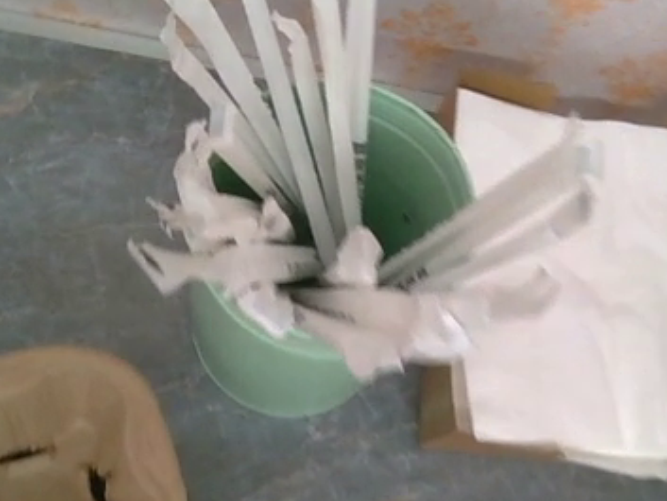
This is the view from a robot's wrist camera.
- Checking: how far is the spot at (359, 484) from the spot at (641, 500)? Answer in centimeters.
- 17 centimetres
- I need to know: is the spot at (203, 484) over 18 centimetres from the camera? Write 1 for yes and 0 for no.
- 1
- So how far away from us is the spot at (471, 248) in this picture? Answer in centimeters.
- 26 centimetres
